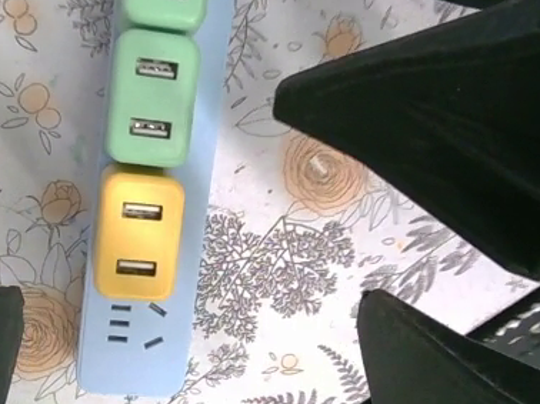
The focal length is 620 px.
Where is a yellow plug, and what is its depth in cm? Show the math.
Location: (140, 216)
Edge pixels: (129, 299), (145, 173)
Apparent size = sqrt((145 - 129)^2 + (299 - 173)^2) = 127 px
Real size: about 4.0 cm
Distance = focal length * real size / apparent size = 620 * 4.0 / 127 = 19.5 cm
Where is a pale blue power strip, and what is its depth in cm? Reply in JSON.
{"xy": [136, 366], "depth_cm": 24.5}
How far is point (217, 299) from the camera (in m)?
0.275
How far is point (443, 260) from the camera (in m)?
0.289
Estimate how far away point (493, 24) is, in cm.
12.1
